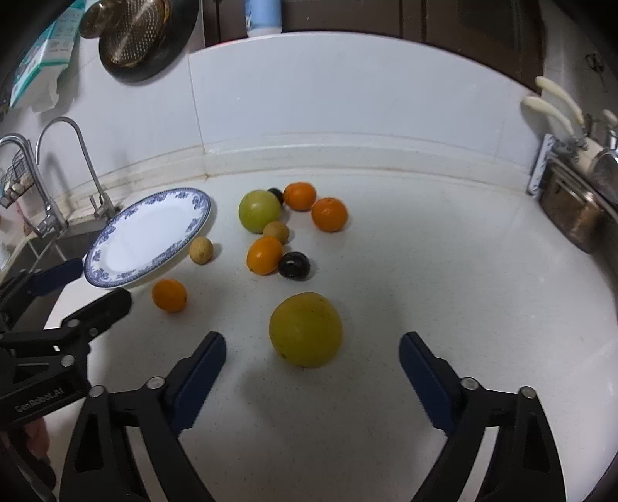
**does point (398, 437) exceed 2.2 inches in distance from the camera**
Yes

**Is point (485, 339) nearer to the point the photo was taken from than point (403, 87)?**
Yes

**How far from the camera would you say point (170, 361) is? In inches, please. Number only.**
6.3

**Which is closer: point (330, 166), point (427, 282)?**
point (427, 282)

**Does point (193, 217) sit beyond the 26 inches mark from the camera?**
No

